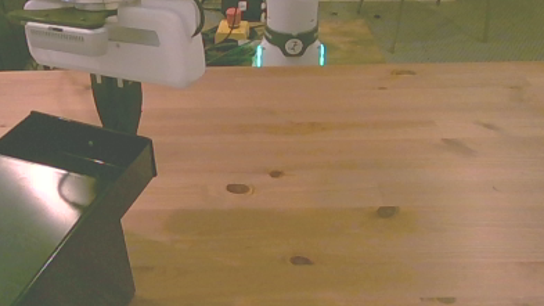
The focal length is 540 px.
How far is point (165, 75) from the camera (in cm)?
49.9
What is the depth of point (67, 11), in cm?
52.5
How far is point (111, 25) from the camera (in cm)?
51.2
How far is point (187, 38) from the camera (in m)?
0.481
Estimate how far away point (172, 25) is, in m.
0.475
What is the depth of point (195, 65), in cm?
49.5
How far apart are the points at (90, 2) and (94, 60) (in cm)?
7.2
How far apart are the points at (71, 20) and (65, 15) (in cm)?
0.6
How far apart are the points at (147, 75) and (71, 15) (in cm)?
9.8
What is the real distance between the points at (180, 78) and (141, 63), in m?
0.043
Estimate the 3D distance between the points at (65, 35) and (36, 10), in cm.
3.9
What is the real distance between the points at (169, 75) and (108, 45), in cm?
7.1
